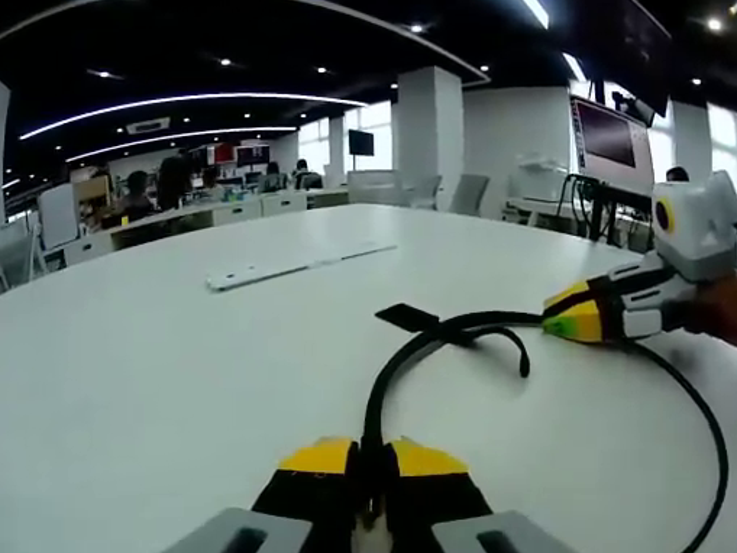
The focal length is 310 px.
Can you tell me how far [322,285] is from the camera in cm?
33.7

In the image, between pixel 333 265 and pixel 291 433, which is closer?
pixel 291 433

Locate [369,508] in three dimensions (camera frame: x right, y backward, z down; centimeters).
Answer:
(0.1, -9.0, 8.6)

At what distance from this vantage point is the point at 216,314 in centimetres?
26.8

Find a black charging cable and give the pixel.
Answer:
(723, 466)

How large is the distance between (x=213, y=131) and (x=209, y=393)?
6.73m

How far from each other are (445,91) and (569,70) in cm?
199.1

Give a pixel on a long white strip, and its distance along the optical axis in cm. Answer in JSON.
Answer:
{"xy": [298, 264], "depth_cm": 41.5}

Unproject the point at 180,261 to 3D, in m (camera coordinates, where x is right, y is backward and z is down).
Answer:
(-0.330, -0.464, -0.031)

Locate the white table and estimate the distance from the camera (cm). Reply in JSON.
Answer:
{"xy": [139, 372], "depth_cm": 17.2}

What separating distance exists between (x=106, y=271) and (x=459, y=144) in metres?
4.57

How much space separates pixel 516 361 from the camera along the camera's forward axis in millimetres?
192

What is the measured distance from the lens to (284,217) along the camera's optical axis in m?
0.86

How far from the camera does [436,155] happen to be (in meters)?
3.91

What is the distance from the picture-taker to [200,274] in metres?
0.39

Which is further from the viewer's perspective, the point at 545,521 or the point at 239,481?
the point at 239,481

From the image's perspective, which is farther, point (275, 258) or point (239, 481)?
point (275, 258)

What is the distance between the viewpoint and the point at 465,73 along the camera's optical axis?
152.05 inches

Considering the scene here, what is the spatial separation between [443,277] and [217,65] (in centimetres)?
470.6

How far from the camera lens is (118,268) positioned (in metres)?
0.45
